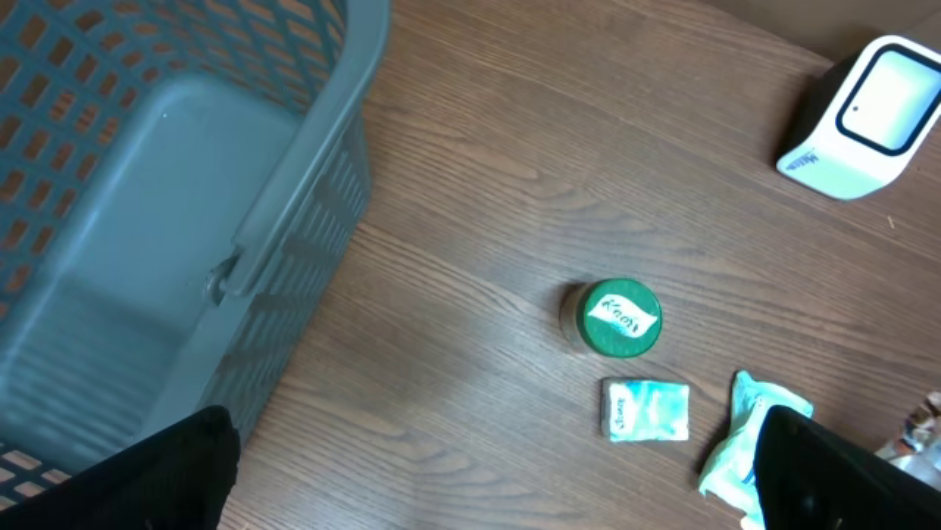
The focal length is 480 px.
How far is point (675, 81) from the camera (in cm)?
50.2
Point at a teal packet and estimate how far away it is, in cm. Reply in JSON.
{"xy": [644, 405], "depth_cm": 43.5}
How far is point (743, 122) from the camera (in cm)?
50.0
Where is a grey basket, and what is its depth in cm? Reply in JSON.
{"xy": [184, 170], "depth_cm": 44.5}
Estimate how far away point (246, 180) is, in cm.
44.7
